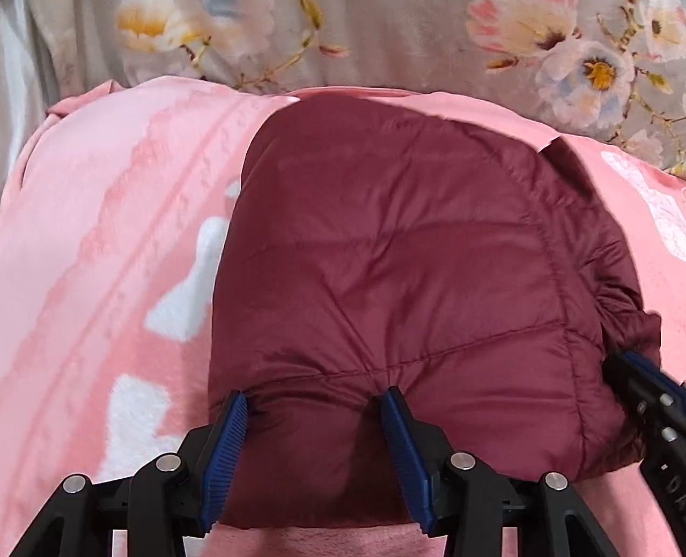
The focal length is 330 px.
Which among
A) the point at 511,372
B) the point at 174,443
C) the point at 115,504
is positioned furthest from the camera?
the point at 174,443

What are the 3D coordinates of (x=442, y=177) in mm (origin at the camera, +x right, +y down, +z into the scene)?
(54, -55, 169)

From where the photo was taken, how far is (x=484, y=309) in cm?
12.9

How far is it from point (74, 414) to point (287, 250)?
173 mm

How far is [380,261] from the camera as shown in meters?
0.14

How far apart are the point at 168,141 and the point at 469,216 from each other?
326mm

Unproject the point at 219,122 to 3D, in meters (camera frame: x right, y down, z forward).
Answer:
(-0.147, -0.199, 0.362)

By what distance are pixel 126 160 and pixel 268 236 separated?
0.27m

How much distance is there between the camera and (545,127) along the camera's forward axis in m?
0.46

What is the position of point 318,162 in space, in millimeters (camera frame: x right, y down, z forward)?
(-13, -65, 177)

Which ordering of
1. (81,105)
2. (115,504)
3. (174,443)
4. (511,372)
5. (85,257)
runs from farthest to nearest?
(81,105) → (85,257) → (174,443) → (511,372) → (115,504)

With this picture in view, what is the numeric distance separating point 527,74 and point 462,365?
0.53 m

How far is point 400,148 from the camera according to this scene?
182mm

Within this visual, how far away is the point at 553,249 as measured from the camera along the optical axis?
0.15 m

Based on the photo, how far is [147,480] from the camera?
5.6 cm

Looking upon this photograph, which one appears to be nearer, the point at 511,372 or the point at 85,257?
the point at 511,372

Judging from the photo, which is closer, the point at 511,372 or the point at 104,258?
the point at 511,372

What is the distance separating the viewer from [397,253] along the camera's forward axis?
14.4 cm

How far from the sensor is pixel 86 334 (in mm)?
187

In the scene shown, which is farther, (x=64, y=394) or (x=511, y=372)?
(x=64, y=394)

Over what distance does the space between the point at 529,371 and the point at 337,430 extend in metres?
0.08

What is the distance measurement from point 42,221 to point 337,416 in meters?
0.37

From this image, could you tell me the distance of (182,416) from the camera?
156 millimetres
